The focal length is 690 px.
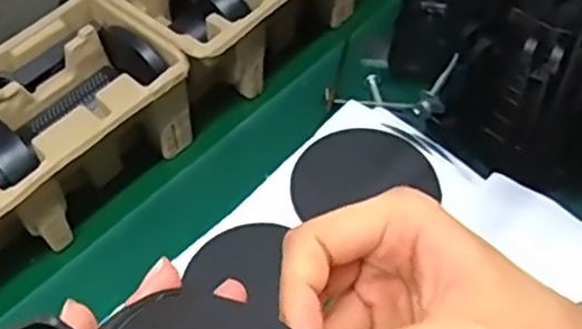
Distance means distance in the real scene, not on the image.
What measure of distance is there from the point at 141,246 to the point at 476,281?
0.430 m

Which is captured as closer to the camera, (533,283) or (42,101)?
(533,283)

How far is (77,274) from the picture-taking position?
23.27 inches

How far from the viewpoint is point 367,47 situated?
66.2cm

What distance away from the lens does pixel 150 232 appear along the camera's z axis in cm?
62.2

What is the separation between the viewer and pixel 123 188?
610 mm

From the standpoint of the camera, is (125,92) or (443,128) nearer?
(125,92)

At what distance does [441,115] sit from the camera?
59.6cm

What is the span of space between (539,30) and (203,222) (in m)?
0.335

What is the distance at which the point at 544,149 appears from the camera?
53.5 centimetres

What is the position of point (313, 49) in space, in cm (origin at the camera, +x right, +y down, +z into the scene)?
(2.2, -11.4, 69.0)

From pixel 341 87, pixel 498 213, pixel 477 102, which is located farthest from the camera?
pixel 341 87

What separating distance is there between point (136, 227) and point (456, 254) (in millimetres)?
420

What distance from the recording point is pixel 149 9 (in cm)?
62.2

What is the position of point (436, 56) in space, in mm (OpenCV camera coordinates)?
(132, -98, 640)

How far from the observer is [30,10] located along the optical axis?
2.291 feet

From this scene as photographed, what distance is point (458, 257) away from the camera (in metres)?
0.242

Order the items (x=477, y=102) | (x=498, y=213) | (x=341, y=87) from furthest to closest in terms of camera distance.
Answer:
(x=341, y=87), (x=477, y=102), (x=498, y=213)

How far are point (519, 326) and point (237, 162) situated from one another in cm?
42.9

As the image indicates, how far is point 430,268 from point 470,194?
0.787 ft

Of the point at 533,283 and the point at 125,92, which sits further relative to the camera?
the point at 125,92

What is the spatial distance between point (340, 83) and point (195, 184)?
6.55 inches

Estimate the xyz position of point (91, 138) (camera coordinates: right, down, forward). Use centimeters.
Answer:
(-15.1, -1.9, 51.3)
